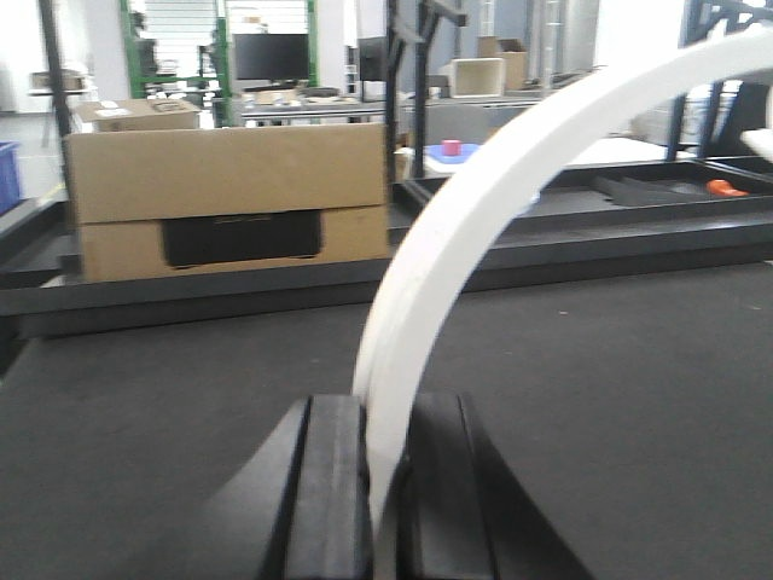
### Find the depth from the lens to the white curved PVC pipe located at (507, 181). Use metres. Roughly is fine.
0.09 m

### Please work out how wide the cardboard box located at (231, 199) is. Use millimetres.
205 mm

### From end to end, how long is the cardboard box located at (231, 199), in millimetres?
435 mm

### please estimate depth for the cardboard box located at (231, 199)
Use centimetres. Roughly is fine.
85 cm

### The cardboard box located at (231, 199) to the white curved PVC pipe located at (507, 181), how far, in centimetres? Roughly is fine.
80 cm

